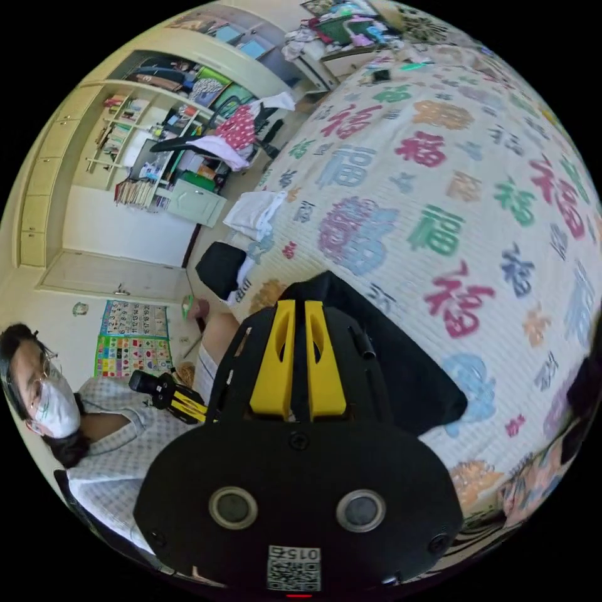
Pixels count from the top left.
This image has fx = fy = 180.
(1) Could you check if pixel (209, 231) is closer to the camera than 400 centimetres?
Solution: yes
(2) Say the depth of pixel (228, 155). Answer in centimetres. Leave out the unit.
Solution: 68.9
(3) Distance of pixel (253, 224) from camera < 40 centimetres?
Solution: no
